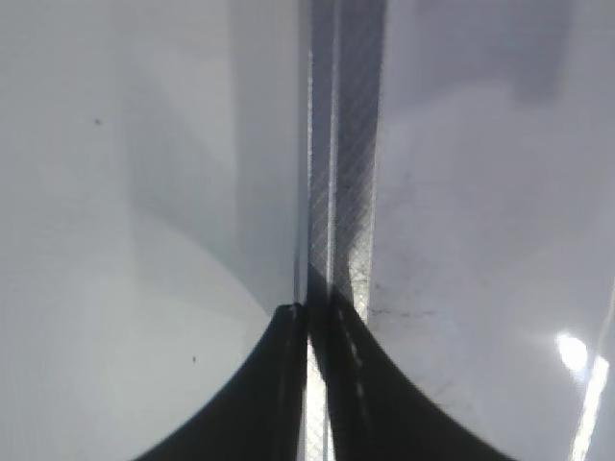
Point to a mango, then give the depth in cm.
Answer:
Not in view
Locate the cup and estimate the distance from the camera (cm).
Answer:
No cup visible
